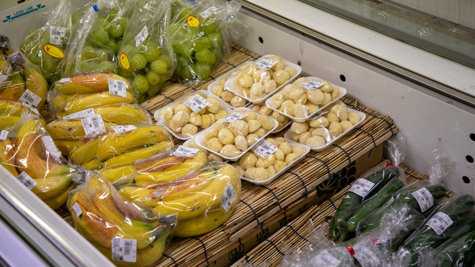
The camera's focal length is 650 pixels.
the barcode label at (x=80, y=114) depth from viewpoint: 1.26 m.
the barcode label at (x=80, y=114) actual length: 0.06 m.
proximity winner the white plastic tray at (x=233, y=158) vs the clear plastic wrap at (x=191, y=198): The clear plastic wrap.
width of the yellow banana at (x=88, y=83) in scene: 0.04 m.
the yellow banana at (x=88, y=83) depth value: 1.32 m.
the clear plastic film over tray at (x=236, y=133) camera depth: 1.29 m.
